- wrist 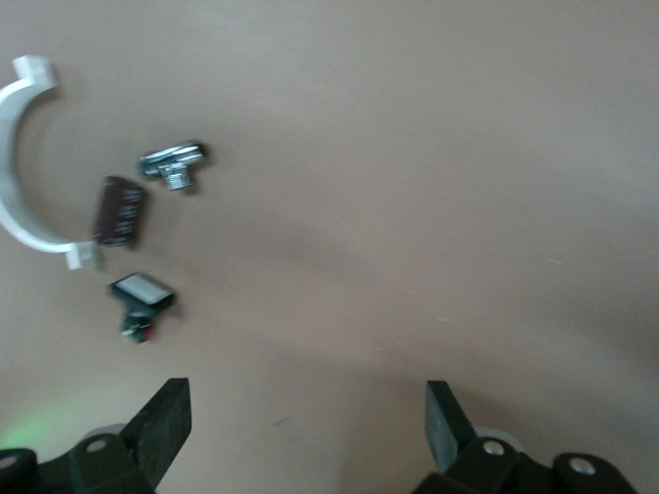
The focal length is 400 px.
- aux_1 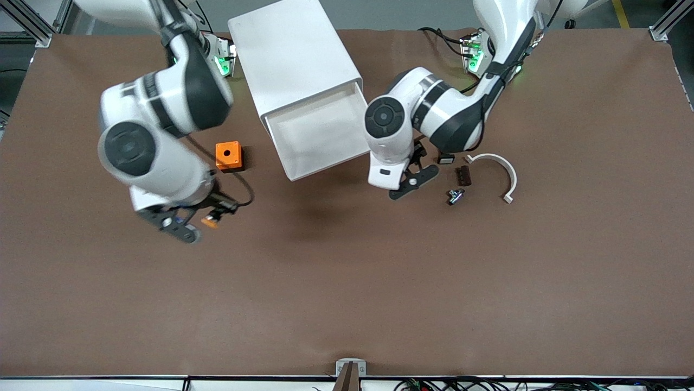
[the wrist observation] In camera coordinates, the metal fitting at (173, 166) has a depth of 343 mm.
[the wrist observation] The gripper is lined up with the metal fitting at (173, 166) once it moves 127 mm to the left and 120 mm up.
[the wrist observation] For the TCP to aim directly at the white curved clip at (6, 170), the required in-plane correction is 324 mm to the left and 124 mm up.
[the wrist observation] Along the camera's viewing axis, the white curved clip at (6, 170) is 405 mm out.
